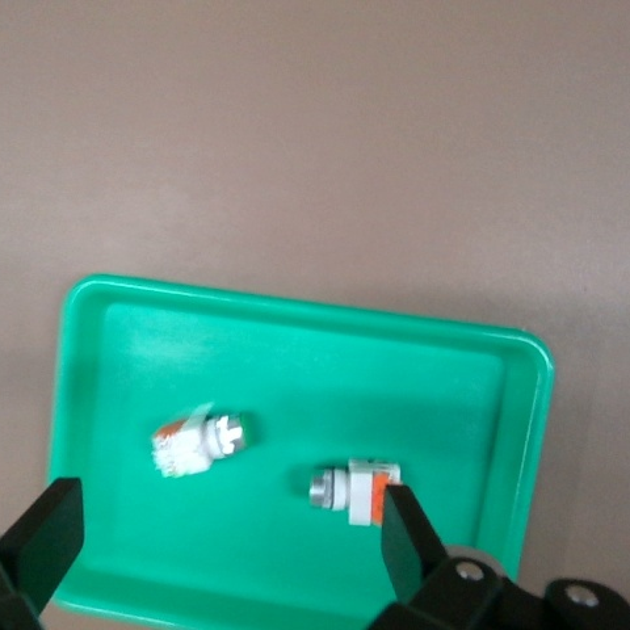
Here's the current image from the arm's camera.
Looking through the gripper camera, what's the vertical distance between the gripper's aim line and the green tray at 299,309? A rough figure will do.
up by 54 millimetres

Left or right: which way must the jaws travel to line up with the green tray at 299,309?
right

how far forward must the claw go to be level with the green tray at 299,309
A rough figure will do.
178 millimetres

